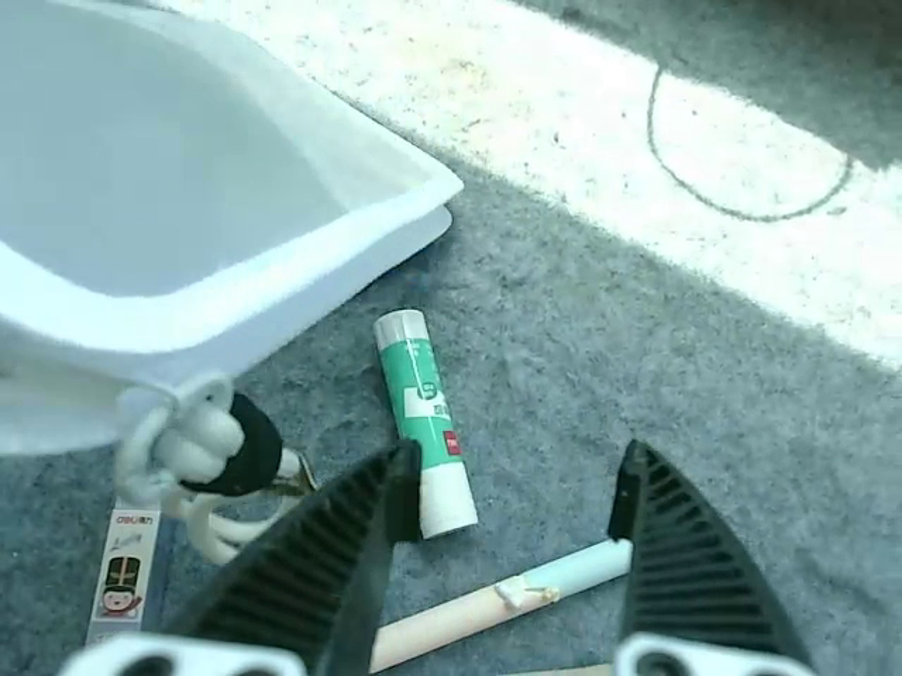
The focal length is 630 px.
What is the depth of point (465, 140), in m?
0.287
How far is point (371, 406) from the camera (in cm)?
24.3
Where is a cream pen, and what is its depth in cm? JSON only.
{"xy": [493, 606], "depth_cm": 21.2}
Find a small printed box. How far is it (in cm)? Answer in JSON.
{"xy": [124, 571], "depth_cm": 20.6}
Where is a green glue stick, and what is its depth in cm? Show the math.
Location: (419, 423)
Edge pixels: (398, 312), (451, 531)
Span in pixels = √((451 − 398)² + (531 − 312)²) = 225 px
Physical span ≈ 8.2 cm
Distance = focal length × physical span / span in pixels = 630 × 8.2 / 225 = 23.0 cm
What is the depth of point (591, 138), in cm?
29.0
